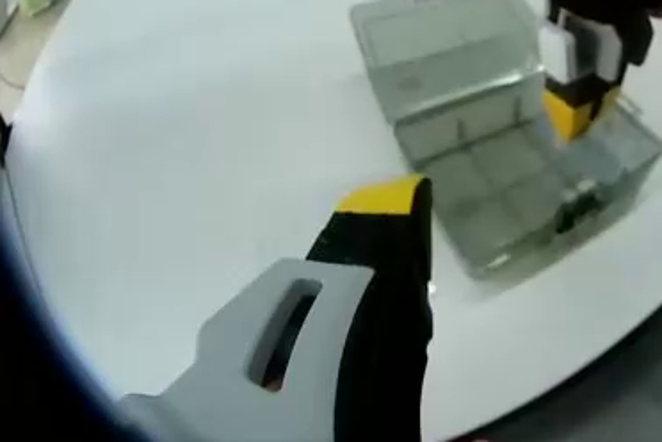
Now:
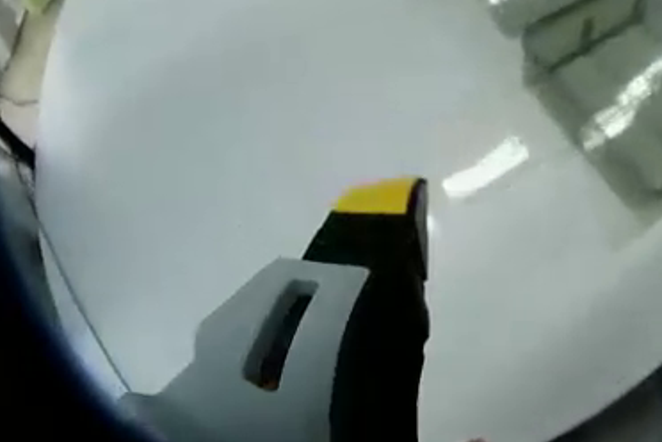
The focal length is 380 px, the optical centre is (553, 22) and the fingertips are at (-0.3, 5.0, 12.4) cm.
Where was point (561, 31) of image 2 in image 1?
[433, 126]
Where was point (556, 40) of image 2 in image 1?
[430, 135]
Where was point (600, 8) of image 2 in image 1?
[472, 110]
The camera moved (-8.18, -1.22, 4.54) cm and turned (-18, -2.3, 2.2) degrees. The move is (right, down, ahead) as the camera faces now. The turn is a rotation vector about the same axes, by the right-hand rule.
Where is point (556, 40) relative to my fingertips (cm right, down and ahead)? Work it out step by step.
Match in image 1: (430, 135)
Lens distortion: too large to triangulate
Depth ≈ 23.6 cm
Right of the camera = (x - centre x) · depth / focal length = (556 - 553) · 23.6 / 380 = 0.2 cm
Down from the camera = (y - centre y) · depth / focal length = (40 - 22) · 23.6 / 380 = 1.1 cm
Offset = (right, down, depth) - fingertips = (0.2, 1.1, 23.6) - (-0.3, 5.0, 12.4) = (0.5, -3.9, 11.2) cm
Would the fingertips close on that exact spot? no
